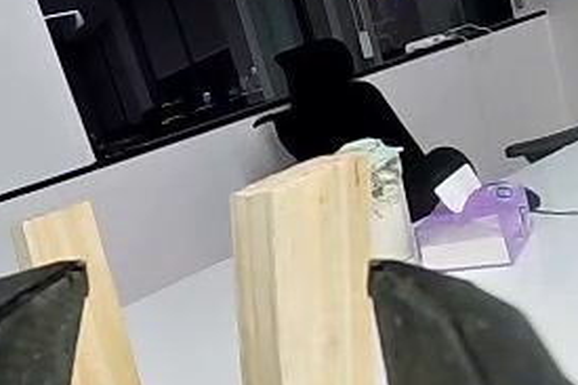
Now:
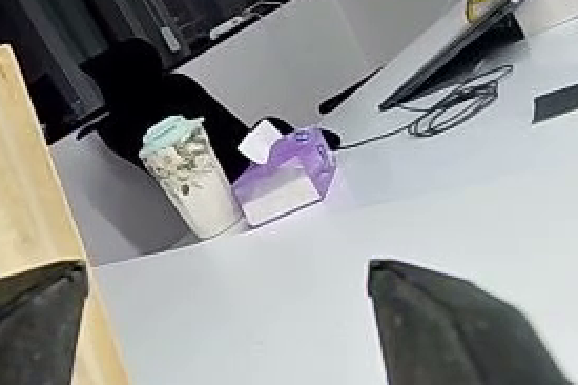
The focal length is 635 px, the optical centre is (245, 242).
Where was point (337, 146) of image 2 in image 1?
[535, 208]
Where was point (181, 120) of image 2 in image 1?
[380, 146]
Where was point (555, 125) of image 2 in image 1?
out of view
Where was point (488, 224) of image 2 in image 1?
out of view
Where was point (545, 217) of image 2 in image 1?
out of view
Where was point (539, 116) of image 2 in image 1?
out of view
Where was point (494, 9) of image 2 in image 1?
out of view
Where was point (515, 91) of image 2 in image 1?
out of view
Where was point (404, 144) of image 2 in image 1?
out of view
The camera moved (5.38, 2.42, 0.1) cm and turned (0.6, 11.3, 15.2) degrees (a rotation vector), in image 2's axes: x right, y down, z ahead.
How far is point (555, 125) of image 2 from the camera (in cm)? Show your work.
Same point in image 1: out of view, so can't triangulate
Depth ≈ 54.9 cm
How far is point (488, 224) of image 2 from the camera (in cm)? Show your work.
Same point in image 1: out of view, so can't triangulate
Depth ≈ 45.7 cm
